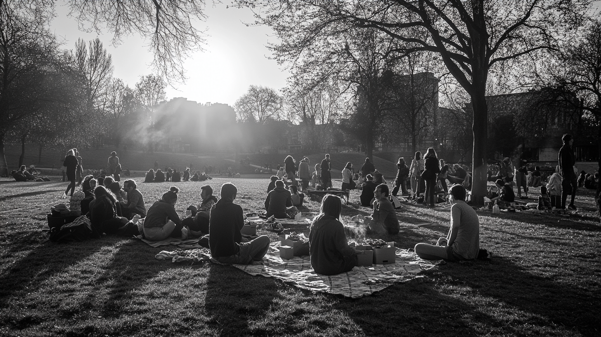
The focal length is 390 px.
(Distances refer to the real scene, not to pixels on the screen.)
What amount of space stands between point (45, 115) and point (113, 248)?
83.5 ft

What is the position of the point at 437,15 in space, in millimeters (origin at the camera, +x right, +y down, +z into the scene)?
(4770, -5315, 13672)

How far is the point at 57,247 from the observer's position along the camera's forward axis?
22.4ft

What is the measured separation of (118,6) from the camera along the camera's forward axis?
27.0 feet

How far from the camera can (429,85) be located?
20.3 meters

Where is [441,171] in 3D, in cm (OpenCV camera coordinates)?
(610, 12, 1698)

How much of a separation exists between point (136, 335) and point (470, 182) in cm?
1820

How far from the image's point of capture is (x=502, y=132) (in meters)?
47.8

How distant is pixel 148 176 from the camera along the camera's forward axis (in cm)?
2617

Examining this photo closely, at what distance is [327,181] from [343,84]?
177 inches

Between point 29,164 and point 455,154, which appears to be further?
point 455,154

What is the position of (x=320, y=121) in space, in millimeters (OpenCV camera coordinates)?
(3671, -8418, 70688)

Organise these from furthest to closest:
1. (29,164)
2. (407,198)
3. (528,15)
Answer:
(29,164)
(407,198)
(528,15)

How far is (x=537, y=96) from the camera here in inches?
727

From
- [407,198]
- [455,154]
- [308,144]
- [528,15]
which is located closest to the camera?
[528,15]

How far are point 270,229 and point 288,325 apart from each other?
18.2 feet

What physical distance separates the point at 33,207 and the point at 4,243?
16.9 feet

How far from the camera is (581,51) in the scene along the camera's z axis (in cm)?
1895

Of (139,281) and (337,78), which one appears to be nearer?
(139,281)

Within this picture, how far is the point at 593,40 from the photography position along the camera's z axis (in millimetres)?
20547

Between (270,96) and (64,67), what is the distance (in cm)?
4008

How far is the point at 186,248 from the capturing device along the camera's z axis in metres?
7.14

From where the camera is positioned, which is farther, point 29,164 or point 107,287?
point 29,164
